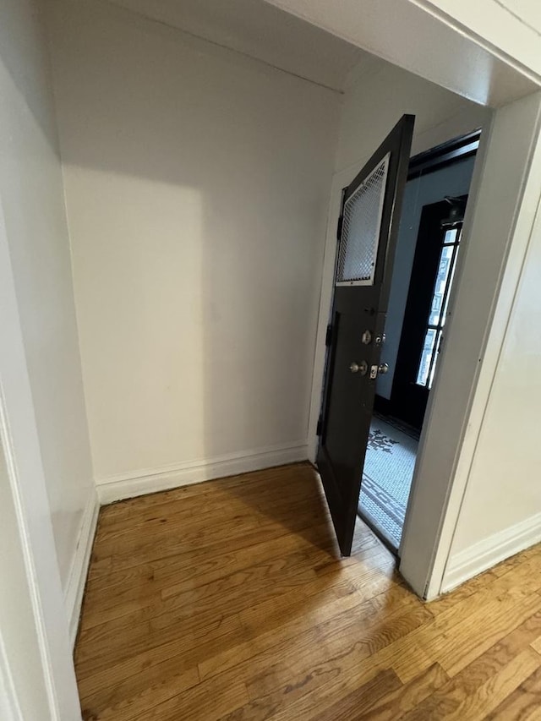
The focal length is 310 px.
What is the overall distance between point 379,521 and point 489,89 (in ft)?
6.37

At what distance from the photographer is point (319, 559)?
1.52m

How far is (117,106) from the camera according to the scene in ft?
4.67

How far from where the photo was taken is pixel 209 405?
197 centimetres

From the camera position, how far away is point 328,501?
1799 millimetres

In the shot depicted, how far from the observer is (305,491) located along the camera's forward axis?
6.60 ft

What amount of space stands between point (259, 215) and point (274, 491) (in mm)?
1705

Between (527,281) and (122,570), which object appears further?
(122,570)

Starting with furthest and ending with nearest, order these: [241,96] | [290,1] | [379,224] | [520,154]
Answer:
[241,96] → [379,224] → [520,154] → [290,1]

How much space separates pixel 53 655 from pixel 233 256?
67.0 inches

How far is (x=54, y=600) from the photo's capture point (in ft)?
2.39

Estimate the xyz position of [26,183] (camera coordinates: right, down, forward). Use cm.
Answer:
(-78, -56, 99)

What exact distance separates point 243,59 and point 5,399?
6.39 ft

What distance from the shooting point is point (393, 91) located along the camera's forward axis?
151cm

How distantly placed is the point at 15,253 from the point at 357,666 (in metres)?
1.73

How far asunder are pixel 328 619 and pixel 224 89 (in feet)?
8.21

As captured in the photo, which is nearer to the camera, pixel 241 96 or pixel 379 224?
pixel 379 224

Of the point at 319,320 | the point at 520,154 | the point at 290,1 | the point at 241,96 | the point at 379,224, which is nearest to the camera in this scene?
the point at 290,1

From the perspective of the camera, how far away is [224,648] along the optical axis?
1134 mm

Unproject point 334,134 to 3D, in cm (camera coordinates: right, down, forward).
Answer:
(39, -136, 187)

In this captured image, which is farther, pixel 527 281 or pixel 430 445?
pixel 430 445

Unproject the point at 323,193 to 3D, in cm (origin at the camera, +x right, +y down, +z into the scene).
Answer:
(33, -105, 194)

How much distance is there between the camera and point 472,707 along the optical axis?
101 cm
